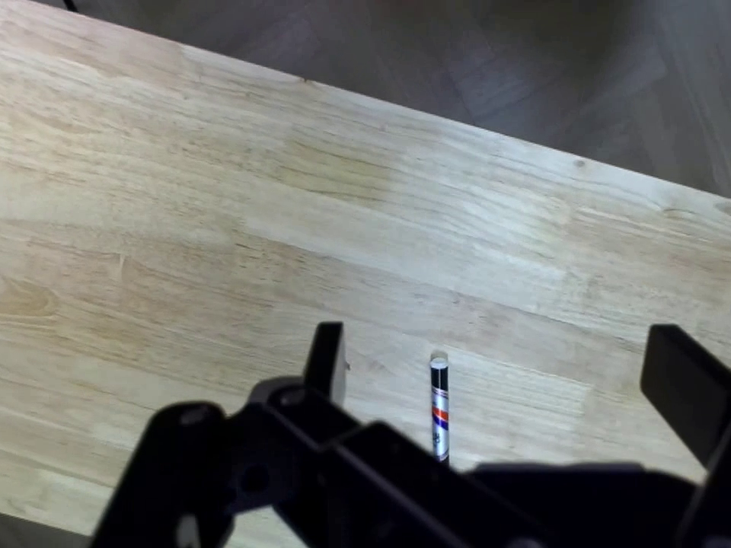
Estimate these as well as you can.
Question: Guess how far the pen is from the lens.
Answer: 0.51 metres.

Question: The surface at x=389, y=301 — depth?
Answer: 0.50 metres.

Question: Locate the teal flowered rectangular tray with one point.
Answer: Not in this picture.

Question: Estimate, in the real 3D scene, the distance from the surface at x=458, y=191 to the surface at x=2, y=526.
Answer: 1.66 metres.

